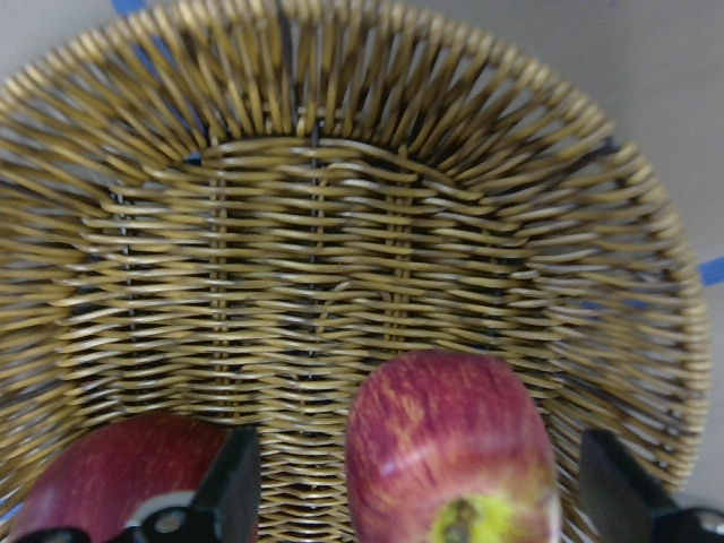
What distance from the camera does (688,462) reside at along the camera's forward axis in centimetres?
18.8

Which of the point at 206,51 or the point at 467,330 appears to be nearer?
the point at 206,51

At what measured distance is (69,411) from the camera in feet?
0.692

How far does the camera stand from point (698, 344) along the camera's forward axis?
175mm

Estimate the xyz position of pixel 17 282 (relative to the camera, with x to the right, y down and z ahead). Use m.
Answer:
(-0.128, 0.004, 0.191)

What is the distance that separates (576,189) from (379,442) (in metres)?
0.105

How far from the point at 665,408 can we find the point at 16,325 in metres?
0.237

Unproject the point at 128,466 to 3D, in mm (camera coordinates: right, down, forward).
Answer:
(-84, 68, 182)

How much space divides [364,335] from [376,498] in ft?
0.218

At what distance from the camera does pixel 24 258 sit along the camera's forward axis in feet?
0.622

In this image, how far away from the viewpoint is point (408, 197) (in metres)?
0.196

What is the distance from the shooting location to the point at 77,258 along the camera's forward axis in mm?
199

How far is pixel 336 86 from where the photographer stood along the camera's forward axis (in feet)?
0.572

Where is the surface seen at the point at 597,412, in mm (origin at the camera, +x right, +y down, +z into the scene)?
(90, 56, 210)

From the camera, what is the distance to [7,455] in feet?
0.655

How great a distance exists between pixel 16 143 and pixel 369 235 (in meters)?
0.121

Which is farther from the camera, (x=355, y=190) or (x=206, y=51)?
(x=355, y=190)

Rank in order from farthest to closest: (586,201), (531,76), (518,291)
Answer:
(518,291), (586,201), (531,76)

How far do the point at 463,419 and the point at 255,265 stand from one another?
95mm

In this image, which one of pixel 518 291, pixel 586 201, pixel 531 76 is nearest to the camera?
pixel 531 76

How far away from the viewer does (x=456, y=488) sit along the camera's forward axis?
0.513 feet

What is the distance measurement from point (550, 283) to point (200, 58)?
0.145 meters

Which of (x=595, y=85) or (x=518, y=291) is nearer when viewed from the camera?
(x=595, y=85)
